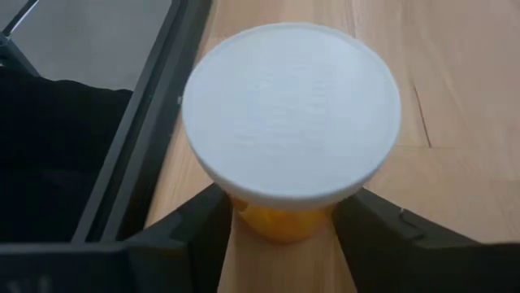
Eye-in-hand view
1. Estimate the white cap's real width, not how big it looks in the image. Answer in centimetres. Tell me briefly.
To grasp the white cap, the gripper must open about 4.5 cm.
